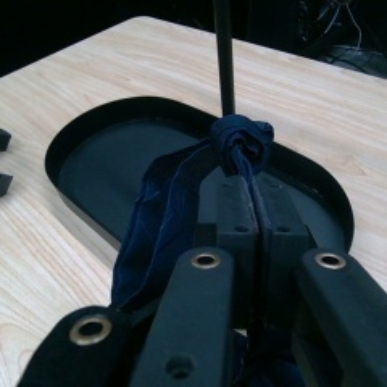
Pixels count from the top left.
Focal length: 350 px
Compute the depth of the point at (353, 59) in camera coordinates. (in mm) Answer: 1660 mm
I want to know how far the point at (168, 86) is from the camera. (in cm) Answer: 46.0 cm
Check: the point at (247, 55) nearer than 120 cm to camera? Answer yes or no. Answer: yes
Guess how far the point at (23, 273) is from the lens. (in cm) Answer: 28.5 cm
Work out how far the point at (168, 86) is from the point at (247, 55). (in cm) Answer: 12.7 cm
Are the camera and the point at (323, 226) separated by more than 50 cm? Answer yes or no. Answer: no
